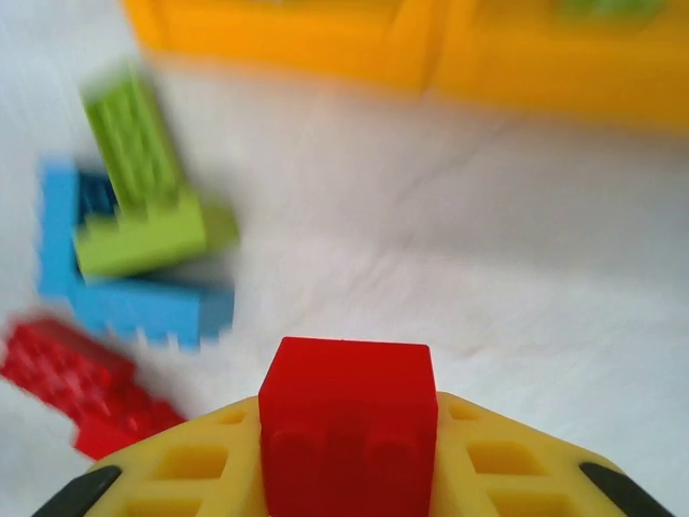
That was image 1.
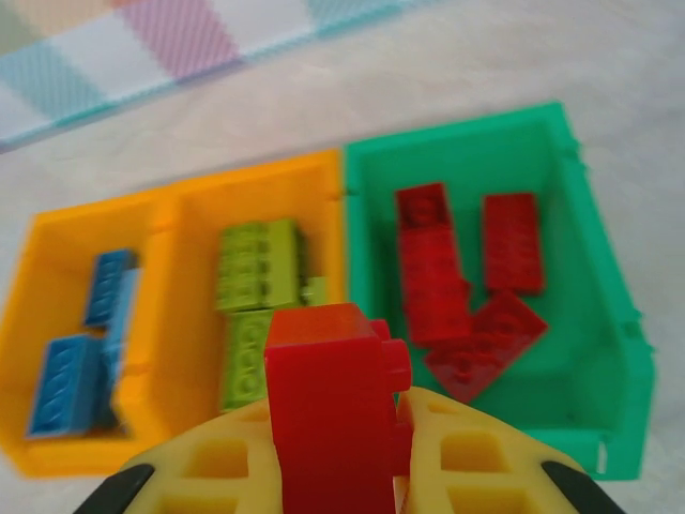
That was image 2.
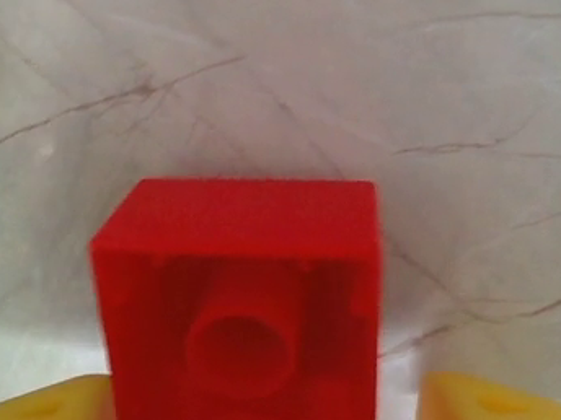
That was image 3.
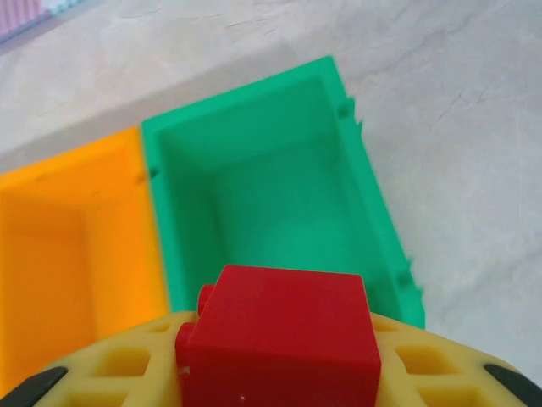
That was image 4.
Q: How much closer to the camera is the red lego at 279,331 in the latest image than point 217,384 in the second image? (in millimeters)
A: 221 mm
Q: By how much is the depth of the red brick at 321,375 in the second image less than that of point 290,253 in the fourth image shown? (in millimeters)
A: 177 mm
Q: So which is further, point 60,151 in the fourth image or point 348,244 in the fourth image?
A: point 60,151 in the fourth image
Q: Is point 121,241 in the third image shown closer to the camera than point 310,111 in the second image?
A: yes
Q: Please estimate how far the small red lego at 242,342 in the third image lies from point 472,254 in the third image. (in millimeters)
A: 36 mm
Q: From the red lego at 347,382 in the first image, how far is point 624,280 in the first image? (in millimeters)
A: 145 mm
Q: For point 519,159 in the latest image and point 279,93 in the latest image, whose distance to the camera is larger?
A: point 519,159 in the latest image
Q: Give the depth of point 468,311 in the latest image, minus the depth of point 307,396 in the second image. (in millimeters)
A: 149 mm
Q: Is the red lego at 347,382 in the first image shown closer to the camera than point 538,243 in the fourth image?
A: yes
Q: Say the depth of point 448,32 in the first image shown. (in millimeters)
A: 132 mm
